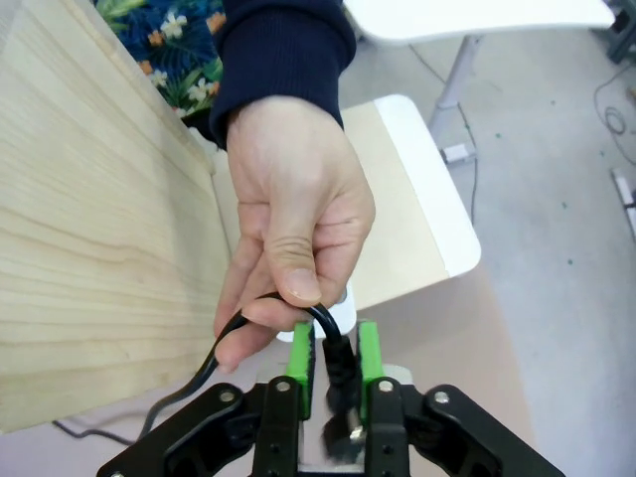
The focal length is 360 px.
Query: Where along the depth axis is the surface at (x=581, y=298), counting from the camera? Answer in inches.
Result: Its depth is about 46.9 in.
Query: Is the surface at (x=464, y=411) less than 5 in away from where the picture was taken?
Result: Yes
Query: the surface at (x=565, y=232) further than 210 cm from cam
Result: No
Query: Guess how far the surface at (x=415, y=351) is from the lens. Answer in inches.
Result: The depth is 14.1 in.
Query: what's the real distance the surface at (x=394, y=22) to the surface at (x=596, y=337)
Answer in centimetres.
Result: I'd say 143.8 cm.
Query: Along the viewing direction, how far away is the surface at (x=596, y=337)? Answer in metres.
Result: Depth: 1.151 m.
